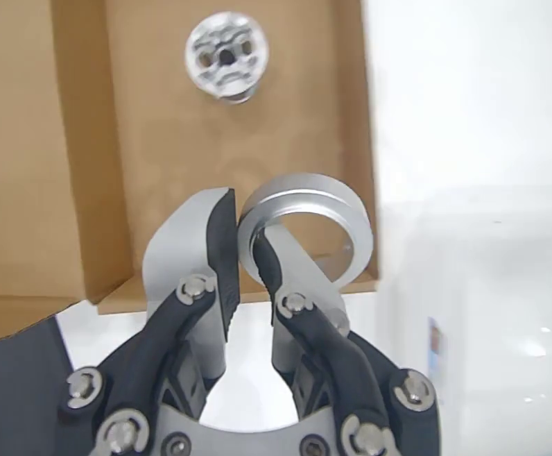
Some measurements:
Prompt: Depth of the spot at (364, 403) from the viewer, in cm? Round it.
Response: 7 cm

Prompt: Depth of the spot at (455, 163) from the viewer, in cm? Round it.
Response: 30 cm

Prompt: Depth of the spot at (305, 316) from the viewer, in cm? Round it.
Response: 9 cm

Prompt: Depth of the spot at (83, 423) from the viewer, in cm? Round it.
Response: 6 cm

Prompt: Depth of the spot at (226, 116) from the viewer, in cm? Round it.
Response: 29 cm

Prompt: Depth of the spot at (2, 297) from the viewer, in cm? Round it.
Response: 25 cm

